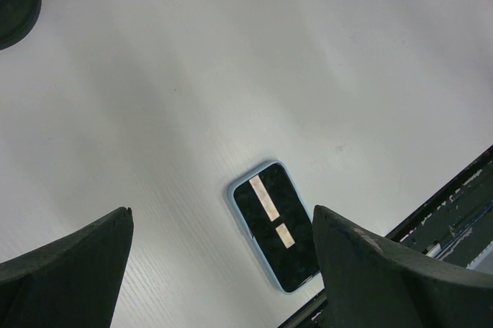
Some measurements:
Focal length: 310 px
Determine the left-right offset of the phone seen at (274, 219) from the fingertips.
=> The lateral move that lines the hand up with the phone seen at (274, 219) is 0.059 m right.
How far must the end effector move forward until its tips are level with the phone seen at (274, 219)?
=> To be level with the phone seen at (274, 219), the gripper must still advance 0.102 m.
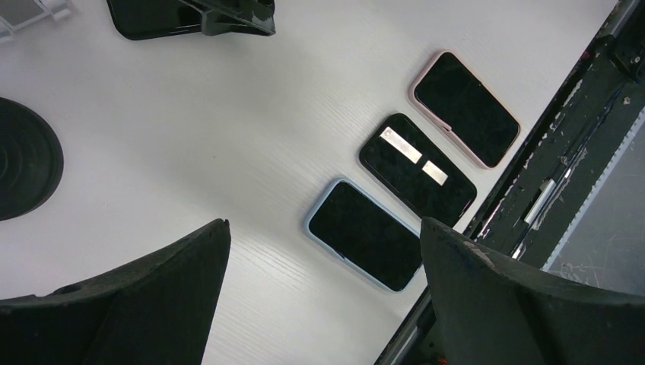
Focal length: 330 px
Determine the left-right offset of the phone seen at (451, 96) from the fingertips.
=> The lateral move that lines the hand up with the phone seen at (451, 96) is 0.150 m right.
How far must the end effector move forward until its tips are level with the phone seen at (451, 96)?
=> To be level with the phone seen at (451, 96), the gripper must still advance 0.244 m.
